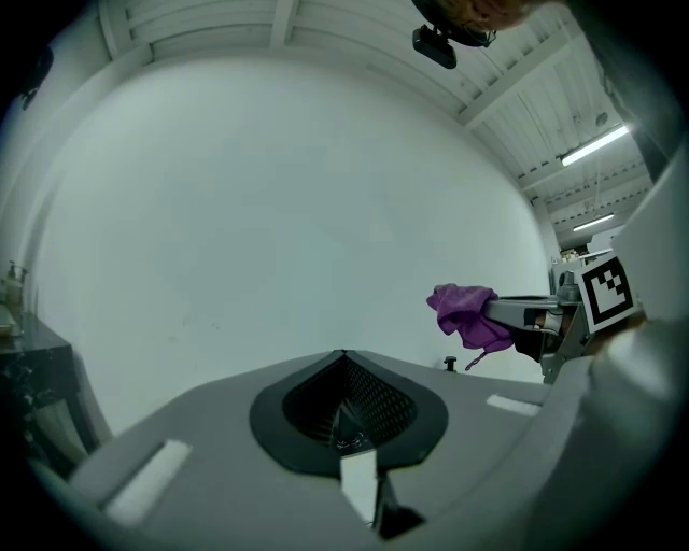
Distance from camera: which is greater, pixel (x=230, y=210) or the cloth at (x=467, y=318)? Pixel (x=230, y=210), I'd say.
Am I right that pixel (x=308, y=136) is closer to the camera than pixel (x=205, y=291), or not? Yes or no? No
In terms of distance to the camera, which is greater: pixel (x=399, y=228) or pixel (x=249, y=258)? The more distant is pixel (x=399, y=228).
what depth is pixel (x=425, y=232) at Estimated at 52.5 cm.
